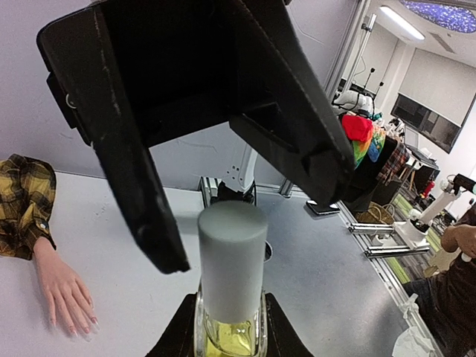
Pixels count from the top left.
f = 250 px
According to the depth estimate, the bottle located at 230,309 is 6 cm from the camera.
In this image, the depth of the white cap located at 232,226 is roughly 6 cm.
